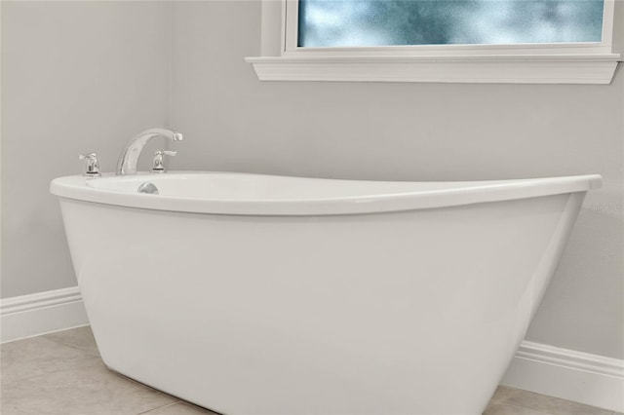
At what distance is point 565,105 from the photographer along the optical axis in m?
2.06

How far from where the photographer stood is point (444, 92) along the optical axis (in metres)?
2.25

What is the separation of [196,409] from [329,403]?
409 millimetres

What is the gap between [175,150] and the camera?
290 centimetres

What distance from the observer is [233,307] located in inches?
67.1

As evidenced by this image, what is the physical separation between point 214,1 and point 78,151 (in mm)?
733

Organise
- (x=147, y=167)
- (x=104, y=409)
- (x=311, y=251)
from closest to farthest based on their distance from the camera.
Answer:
(x=311, y=251) < (x=104, y=409) < (x=147, y=167)

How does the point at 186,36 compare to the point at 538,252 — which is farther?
the point at 186,36

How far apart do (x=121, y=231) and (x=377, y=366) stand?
73 centimetres

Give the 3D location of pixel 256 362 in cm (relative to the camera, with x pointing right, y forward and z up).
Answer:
(-13, 174, -36)

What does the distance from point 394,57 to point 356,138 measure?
291mm

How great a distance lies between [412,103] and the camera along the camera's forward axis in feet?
7.58

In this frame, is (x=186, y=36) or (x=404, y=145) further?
(x=186, y=36)

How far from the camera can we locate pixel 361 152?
243cm

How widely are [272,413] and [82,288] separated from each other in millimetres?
687

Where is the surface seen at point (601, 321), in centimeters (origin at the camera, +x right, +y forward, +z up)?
(78, 204, -31)

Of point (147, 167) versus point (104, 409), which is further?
point (147, 167)

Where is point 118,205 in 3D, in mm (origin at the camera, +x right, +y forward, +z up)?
(-473, 1854, 6)

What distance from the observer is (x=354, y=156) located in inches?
96.3

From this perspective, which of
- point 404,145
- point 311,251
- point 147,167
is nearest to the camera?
point 311,251

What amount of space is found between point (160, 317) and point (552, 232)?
0.95 meters

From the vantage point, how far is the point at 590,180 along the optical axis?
171 cm

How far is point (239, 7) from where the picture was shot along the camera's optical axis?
2699 millimetres
